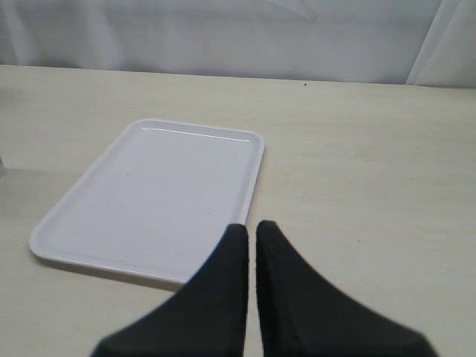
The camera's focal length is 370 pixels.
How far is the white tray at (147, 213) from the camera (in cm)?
41.7
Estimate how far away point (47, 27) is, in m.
0.677
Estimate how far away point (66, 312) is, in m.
0.298
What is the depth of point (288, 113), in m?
0.581
